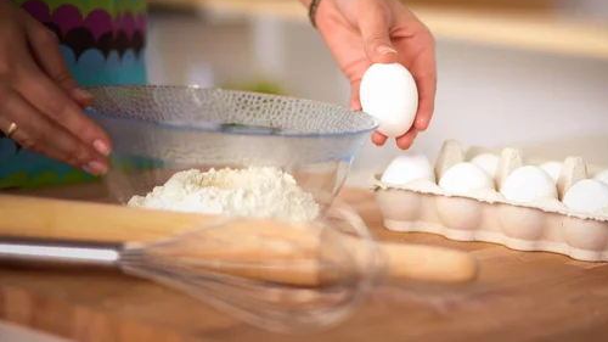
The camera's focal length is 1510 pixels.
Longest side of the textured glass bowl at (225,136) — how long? 196 mm
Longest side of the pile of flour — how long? 123 mm
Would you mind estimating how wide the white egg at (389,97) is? 43 mm
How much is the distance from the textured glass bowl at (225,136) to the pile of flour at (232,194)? 52 mm
